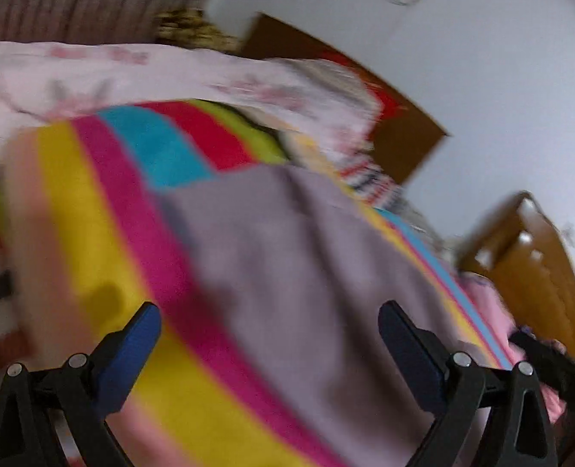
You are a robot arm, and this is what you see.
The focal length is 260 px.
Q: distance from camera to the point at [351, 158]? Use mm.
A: 1260 mm.
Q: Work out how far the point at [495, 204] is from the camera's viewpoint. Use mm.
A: 1251 mm.
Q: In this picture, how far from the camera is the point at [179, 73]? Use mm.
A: 714 mm.
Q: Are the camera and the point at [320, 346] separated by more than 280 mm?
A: No.
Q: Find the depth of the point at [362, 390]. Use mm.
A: 159 mm.
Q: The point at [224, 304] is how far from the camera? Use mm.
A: 162 mm.
